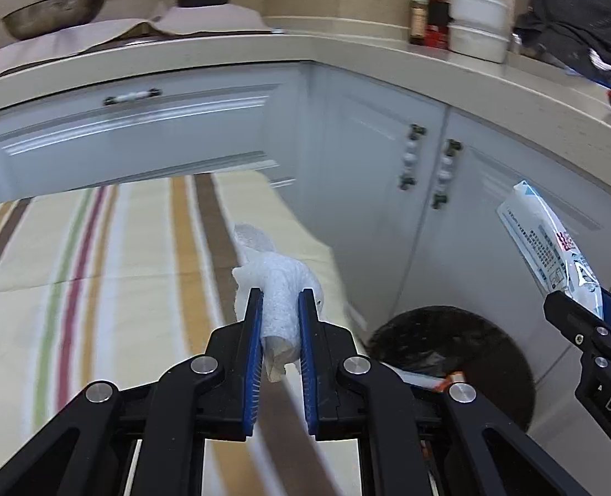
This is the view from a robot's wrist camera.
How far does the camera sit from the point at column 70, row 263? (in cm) about 29.5 cm
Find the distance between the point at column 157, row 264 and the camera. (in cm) about 30.9 cm
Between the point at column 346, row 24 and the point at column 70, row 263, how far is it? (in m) about 0.835 m
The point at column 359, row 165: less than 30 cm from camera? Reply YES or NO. NO
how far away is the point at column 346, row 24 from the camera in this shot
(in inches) about 29.5 in
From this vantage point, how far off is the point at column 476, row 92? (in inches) about 14.9 in
